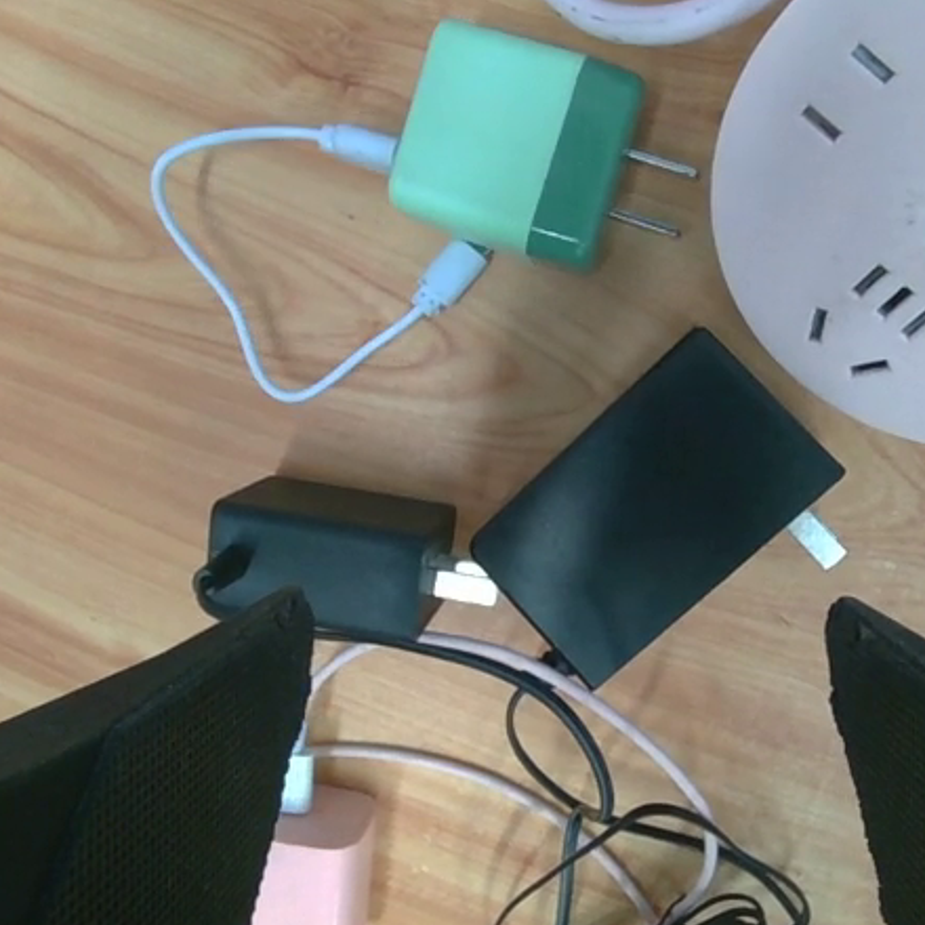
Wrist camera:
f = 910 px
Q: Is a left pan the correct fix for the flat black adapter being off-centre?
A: no
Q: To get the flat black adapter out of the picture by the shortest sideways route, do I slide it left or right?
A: right
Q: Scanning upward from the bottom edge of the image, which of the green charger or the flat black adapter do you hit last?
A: the green charger
